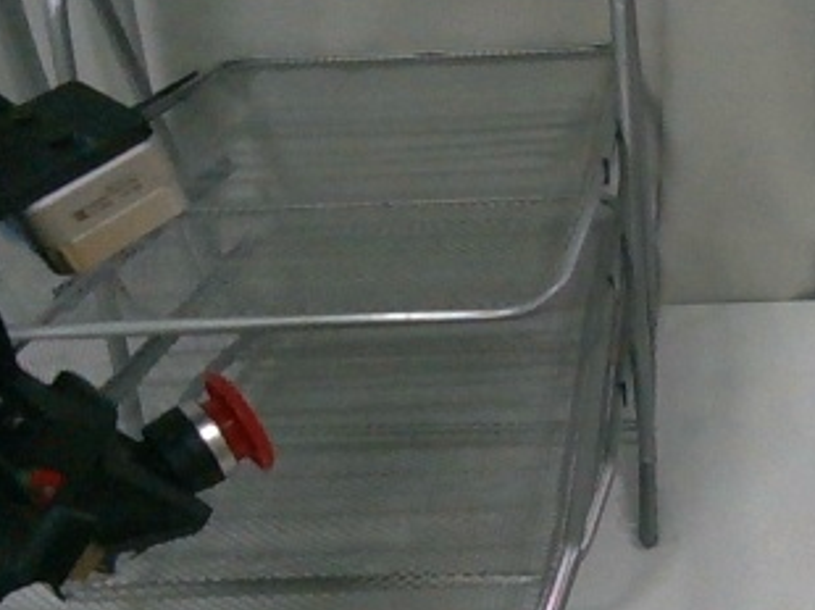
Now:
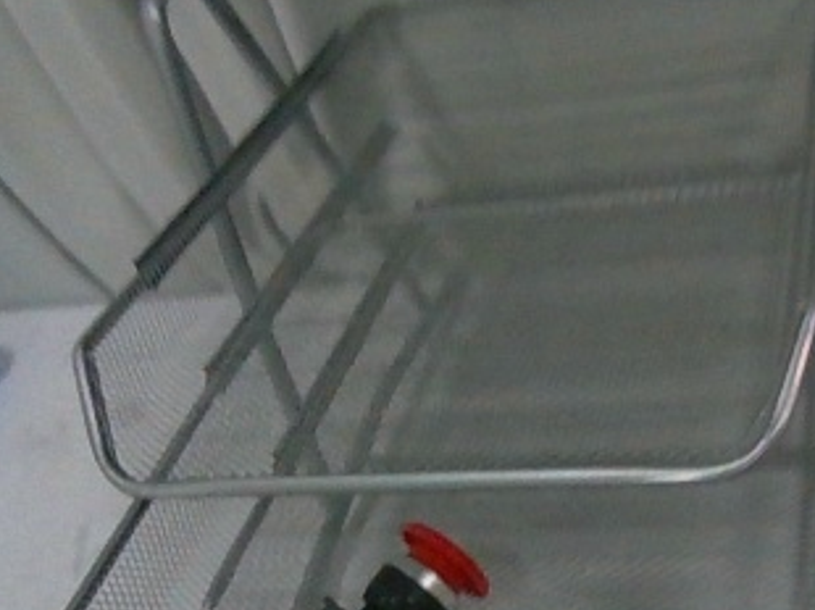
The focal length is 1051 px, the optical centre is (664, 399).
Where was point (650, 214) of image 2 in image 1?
[457, 257]
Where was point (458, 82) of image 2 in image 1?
[300, 126]
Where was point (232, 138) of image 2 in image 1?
hidden
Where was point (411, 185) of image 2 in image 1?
[245, 217]
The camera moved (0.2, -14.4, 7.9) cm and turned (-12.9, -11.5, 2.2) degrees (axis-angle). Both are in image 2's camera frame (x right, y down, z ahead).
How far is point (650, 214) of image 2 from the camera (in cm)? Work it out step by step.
In image 1: (457, 257)
Lens distortion: small
With the camera's turn undone = (457, 257) rotated by (12.9, 11.5, -2.2) degrees = (656, 13)
Shift in y = 13 - 214 = -201 px
Pixels from centre = 13 - 399 = -386 px
Depth = (focal length * move down - pixels from centre * move ahead) / shift = (1051 * (-14.4) - (-386) * 7.9) / (-201) = (-15134.4 - (-3049.4)) / (-201) = -12085 / (-201) = 60.1 cm
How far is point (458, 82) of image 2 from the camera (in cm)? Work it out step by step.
In image 1: (300, 126)
Lens distortion: small
With the camera's turn undone = (300, 126) rotated by (12.9, 11.5, -2.2) degrees = (489, -115)
Shift in y = -115 - 82 = -197 px
Pixels from centre = -115 - 399 = -514 px
Depth = (focal length * move down - pixels from centre * move ahead) / shift = (1051 * (-14.4) - (-514) * 7.9) / (-197) = (-15134.4 - (-4060.6)) / (-197) = -11073.8 / (-197) = 56.2 cm
